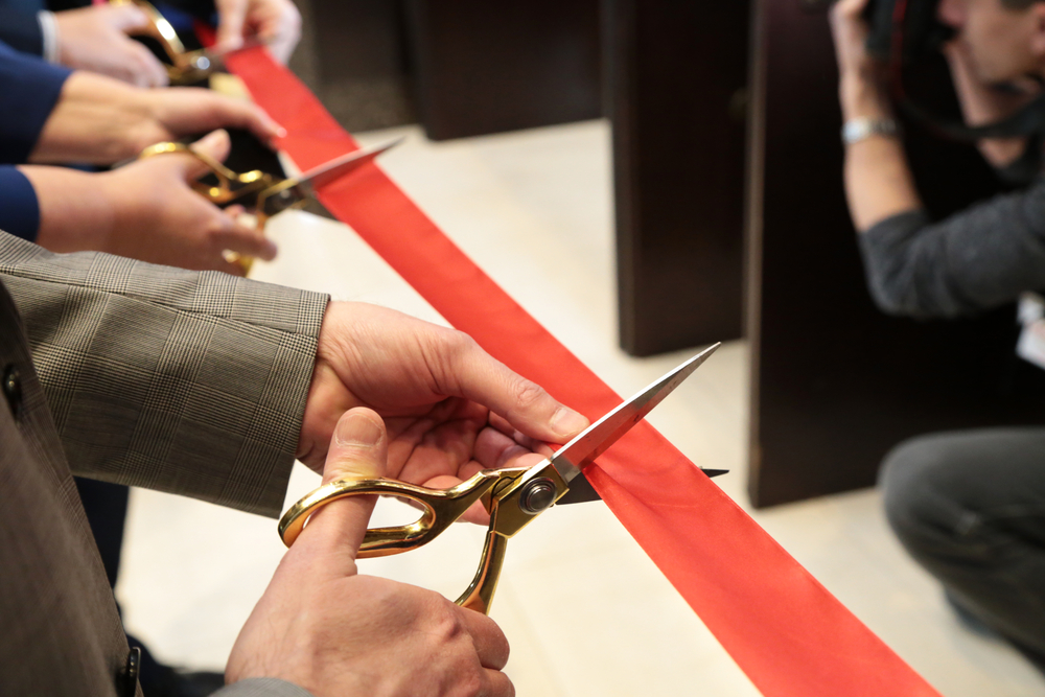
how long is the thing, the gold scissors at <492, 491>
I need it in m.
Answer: approx. 0.215 meters
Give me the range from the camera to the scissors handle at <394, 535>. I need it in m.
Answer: approx. 0.497 meters
